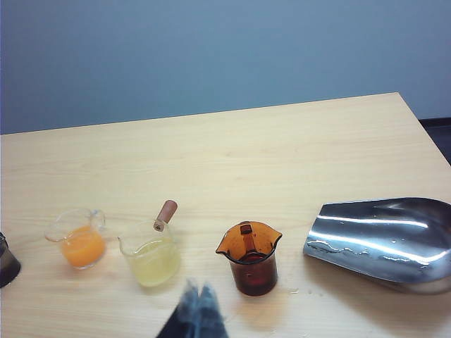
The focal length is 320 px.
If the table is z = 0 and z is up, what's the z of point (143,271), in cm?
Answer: 1.8
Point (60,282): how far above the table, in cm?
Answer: 0.0
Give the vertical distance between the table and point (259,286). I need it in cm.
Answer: 1.7
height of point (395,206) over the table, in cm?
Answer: 3.3
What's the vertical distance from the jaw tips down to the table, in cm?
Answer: 23.3
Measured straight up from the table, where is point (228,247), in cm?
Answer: 4.9
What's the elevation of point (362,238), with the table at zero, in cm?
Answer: 1.9
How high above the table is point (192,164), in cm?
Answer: 0.0
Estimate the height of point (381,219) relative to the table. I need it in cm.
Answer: 2.4
